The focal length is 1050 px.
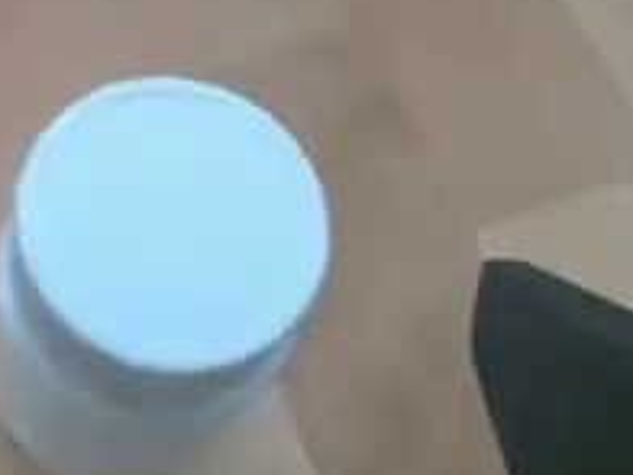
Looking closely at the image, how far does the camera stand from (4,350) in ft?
0.498

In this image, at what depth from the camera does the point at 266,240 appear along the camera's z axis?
5.12 inches

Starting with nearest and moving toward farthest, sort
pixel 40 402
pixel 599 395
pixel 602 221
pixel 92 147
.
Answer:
pixel 599 395 → pixel 92 147 → pixel 40 402 → pixel 602 221

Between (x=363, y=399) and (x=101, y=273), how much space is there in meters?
0.086

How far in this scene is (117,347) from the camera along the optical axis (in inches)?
4.69

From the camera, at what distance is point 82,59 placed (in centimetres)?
20.5

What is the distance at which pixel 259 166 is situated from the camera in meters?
0.132

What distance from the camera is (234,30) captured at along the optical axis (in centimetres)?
21.8

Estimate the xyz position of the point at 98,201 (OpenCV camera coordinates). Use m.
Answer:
(-0.026, -0.004, 0.122)

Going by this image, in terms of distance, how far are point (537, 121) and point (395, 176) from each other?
0.118 ft

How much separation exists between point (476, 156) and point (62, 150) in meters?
0.118

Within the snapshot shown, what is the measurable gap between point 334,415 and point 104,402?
2.67 inches

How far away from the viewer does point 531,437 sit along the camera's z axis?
0.103 meters

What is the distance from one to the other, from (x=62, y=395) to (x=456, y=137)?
11.3 centimetres

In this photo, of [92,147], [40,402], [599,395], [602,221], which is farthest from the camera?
[602,221]

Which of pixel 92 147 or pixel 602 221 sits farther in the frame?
pixel 602 221

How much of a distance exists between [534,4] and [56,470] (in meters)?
0.146

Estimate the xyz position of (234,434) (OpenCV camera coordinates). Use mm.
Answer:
(-15, 34, 186)

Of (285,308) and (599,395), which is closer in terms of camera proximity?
(599,395)

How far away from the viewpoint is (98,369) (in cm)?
12.5

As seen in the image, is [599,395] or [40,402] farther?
[40,402]

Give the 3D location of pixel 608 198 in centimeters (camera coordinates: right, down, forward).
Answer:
(5.7, -0.8, 23.0)

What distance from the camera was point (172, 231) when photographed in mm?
124
